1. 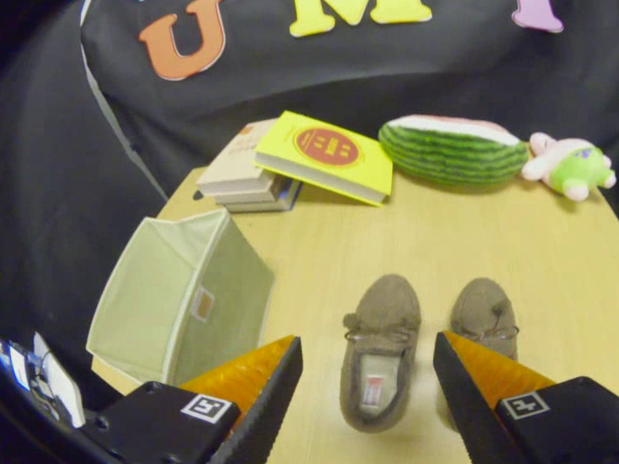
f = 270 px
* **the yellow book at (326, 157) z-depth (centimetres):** 49
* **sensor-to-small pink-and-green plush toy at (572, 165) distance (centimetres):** 31
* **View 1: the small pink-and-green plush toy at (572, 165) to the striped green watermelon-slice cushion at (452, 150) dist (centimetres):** 25
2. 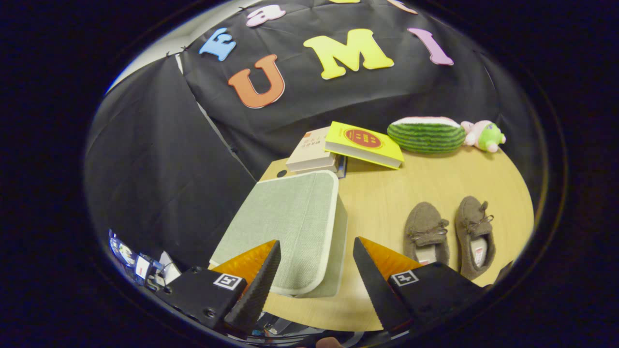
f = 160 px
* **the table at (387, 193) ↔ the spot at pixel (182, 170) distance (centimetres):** 99
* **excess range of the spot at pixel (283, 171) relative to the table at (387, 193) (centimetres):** 37
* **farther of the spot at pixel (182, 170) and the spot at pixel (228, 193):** spot at pixel (228, 193)
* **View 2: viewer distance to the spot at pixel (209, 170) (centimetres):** 81
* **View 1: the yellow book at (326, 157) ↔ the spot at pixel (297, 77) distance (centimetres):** 33
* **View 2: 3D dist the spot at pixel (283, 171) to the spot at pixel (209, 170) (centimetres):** 50
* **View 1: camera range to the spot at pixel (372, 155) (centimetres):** 53
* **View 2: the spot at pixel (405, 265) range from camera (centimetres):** 8
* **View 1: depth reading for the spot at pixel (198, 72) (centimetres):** 61
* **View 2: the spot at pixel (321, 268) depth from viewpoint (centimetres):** 15
